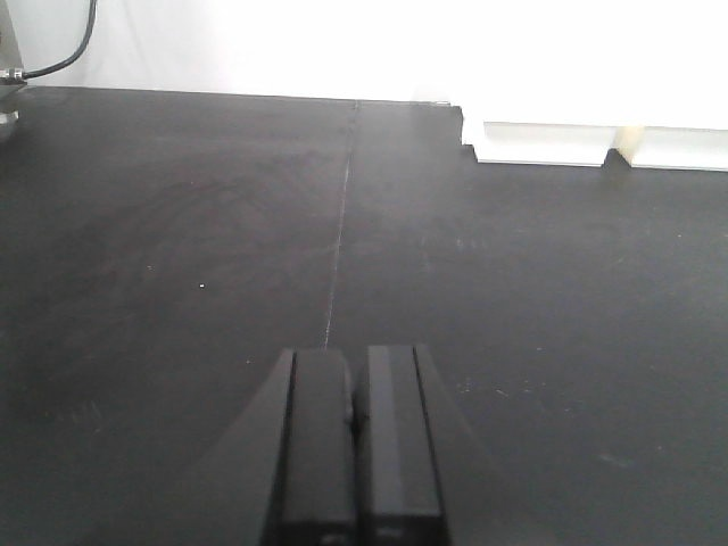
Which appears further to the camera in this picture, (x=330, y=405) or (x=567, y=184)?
(x=567, y=184)

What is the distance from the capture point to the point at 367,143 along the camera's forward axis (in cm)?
62.7

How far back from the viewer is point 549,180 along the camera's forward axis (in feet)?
1.83

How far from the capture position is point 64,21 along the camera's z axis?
740 millimetres

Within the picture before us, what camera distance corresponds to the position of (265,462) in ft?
0.26

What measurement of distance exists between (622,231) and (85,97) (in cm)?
65.2

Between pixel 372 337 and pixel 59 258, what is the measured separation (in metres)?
0.24

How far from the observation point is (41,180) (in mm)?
528

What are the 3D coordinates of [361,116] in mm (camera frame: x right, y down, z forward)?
(12, -164, 696)

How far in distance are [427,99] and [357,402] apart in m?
0.73

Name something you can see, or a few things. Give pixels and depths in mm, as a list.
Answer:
- black table (170,228): 461 mm

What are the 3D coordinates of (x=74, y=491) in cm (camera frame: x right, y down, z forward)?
(-12.7, 11.2, 25.9)

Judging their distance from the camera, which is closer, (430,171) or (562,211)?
(562,211)

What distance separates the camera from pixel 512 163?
594 mm

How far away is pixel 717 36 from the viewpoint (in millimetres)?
699

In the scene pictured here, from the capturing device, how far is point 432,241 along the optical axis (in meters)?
0.45

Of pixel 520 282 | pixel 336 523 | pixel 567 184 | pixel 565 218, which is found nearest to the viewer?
pixel 336 523

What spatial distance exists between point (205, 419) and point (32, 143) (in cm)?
44.9
